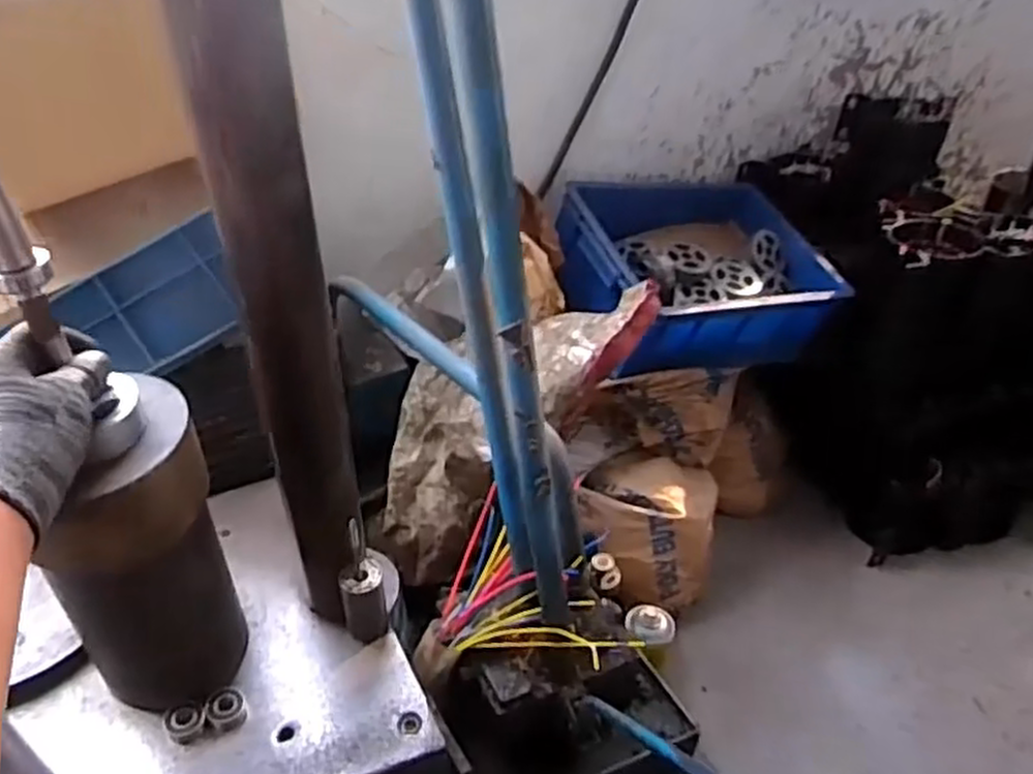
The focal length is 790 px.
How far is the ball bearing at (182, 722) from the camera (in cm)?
66.7
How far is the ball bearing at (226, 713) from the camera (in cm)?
67.5
